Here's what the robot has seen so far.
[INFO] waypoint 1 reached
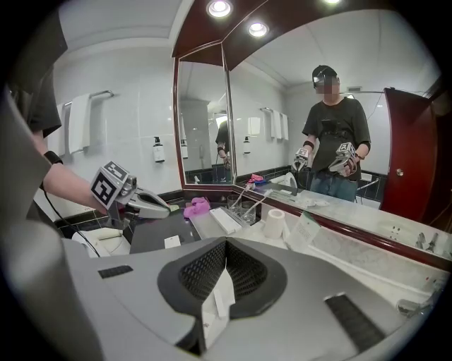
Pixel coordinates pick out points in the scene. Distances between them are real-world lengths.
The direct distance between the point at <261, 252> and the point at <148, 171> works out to 78.8cm.
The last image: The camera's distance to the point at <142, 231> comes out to 43.6cm.
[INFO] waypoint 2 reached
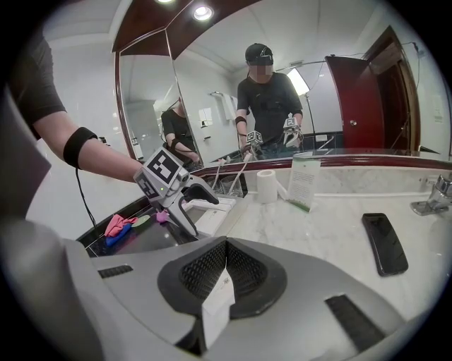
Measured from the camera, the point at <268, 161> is 36.6cm away.
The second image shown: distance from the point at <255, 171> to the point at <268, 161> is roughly 6.3cm
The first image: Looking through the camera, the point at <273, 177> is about 143.2cm away.
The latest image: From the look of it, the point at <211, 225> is 24.9cm from the camera.
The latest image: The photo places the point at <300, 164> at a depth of 27.1cm.
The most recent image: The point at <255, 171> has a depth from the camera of 39.9cm.
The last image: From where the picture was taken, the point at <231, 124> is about 135.1cm away.
